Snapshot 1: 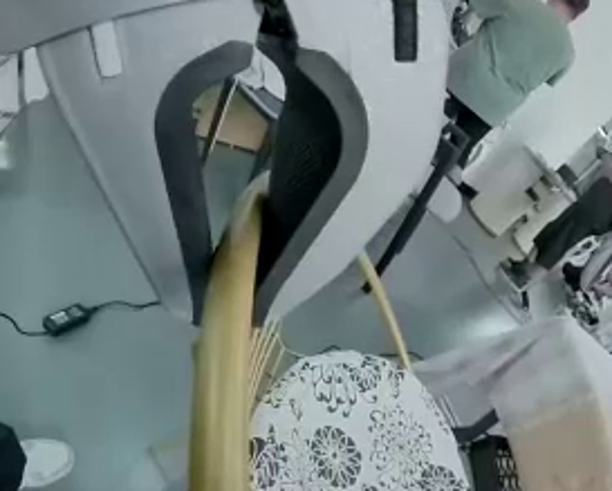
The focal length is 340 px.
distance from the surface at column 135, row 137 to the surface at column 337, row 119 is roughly 5.1 centimetres
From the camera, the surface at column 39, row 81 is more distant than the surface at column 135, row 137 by 123.3 centimetres.
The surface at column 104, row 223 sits 105.7 centimetres from the camera.
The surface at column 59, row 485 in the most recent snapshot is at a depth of 47.2 centimetres.
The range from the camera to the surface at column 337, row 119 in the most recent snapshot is 9.3 centimetres.
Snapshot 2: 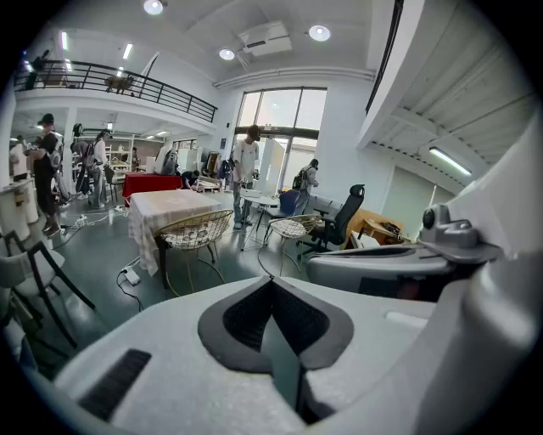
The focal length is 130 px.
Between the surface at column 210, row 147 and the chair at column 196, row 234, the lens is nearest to the chair at column 196, row 234.
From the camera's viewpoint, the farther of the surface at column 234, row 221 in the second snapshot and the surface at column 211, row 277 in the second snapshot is the surface at column 234, row 221 in the second snapshot.
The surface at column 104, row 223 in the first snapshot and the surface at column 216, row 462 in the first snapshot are 118.7 centimetres apart.
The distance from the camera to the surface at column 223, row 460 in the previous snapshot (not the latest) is 7.6 centimetres.
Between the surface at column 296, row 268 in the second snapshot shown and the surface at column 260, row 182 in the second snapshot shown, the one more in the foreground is the surface at column 296, row 268 in the second snapshot shown.
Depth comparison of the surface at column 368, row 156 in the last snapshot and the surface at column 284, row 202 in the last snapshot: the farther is the surface at column 368, row 156 in the last snapshot.
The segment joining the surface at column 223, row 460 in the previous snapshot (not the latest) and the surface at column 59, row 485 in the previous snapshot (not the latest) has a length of 77.6 centimetres.
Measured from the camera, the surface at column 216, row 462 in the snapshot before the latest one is 7.5 centimetres away.
